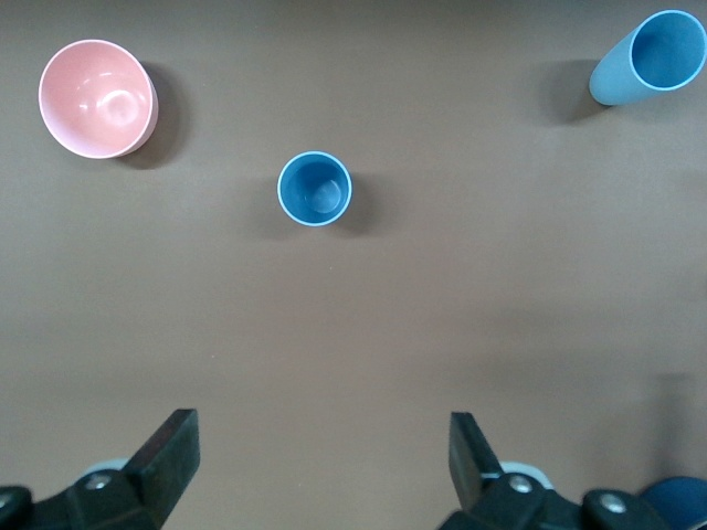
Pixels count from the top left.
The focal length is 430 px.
How far into the scene is the spot at pixel x=161, y=27, counting from the camera (metres)? Leave out the unit. 0.539
How far into the scene is the pink bowl seen at x=97, y=99, counting from the camera (metres)? Leave out the unit. 0.537
How far into the scene is the spot at pixel x=196, y=377, counting from the camera (metres)? Leave out the unit. 0.589
How far into the scene is the spot at pixel x=603, y=510, counting from the camera (metres)? Leave out the unit. 0.093
How far into the scene is the spot at pixel x=378, y=35, counting from the camera (metres)? Leave out the unit. 0.535
How far into the scene is the spot at pixel x=516, y=378, counting from the camera (metres)? Leave out the unit. 0.579
